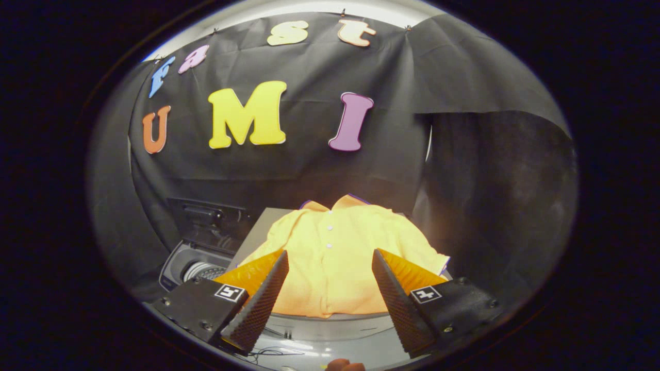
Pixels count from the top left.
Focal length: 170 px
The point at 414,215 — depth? 0.721 m
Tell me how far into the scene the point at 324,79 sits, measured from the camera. 0.523 m
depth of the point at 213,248 0.428 m
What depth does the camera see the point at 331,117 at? 0.609 m
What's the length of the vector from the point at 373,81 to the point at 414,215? 0.722 m
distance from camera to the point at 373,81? 0.543 m
